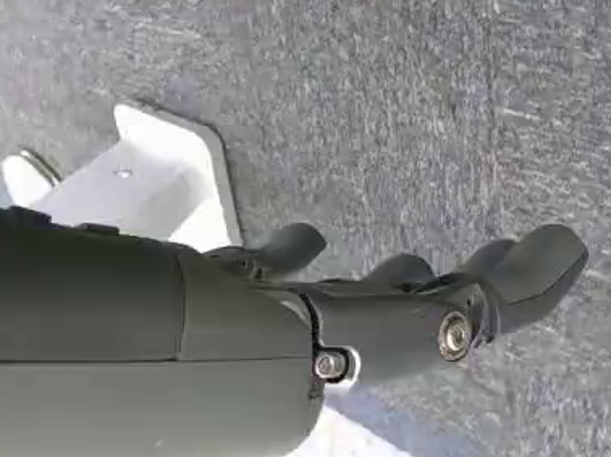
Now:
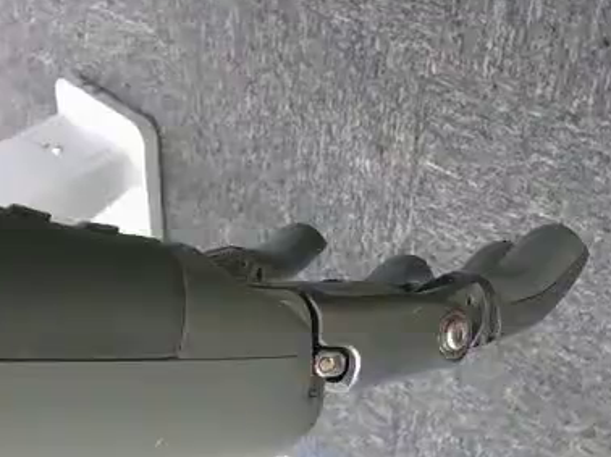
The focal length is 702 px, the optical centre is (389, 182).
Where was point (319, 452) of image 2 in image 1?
[434, 439]
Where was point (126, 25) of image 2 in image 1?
[174, 36]
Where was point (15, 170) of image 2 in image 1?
[89, 199]
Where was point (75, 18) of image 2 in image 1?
[123, 41]
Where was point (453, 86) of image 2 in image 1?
[521, 21]
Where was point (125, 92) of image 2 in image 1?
[182, 105]
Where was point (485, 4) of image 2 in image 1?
out of view
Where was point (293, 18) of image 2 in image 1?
out of view
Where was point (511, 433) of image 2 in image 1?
out of view
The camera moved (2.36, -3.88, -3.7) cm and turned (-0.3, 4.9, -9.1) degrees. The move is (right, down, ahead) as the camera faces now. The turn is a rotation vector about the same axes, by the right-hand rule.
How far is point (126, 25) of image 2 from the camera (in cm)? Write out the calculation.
Same point in image 1: (174, 36)
Lens distortion: small
Corrected for the turn = (174, 36) rotated by (0.3, -4.9, 9.1) degrees = (134, -10)
Shift in y = -10 − 25 = -35 px
Pixels from centre = -10 − 182 = -192 px
Depth = (focal length × move down − pixels from centre × move ahead) / shift = (702 × (-3.88) − (-192) × (-3.7)) / (-35) = (-2723.76 − 710.4) / (-35) = -3434.16 / (-35) = 98.1 cm
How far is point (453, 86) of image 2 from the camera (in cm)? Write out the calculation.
Same point in image 1: (521, 21)
Lens distortion: small
Corrected for the turn = (521, 21) rotated by (0.3, -4.9, 9.1) degrees = (484, 37)
Shift in y = 37 − 86 = -49 px
Pixels from centre = 37 − 182 = -145 px
Depth = (focal length × move down − pixels from centre × move ahead) / shift = (702 × (-3.88) − (-145) × (-3.7)) / (-49) = (-2723.76 − 536.5) / (-49) = -3260.26 / (-49) = 66.5 cm
